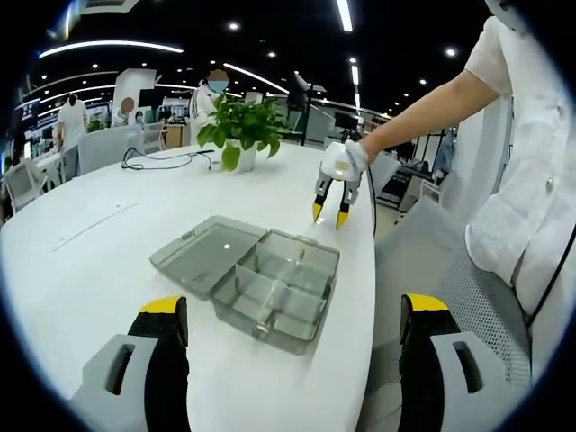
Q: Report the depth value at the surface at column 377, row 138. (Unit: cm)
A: 36.2 cm
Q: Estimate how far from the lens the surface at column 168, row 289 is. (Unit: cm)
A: 20.4 cm
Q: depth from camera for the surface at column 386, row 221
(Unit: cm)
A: 231.6 cm
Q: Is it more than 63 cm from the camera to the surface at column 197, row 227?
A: nope
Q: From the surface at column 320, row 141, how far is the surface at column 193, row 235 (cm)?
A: 562.6 cm
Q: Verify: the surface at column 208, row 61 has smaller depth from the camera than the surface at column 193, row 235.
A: nope
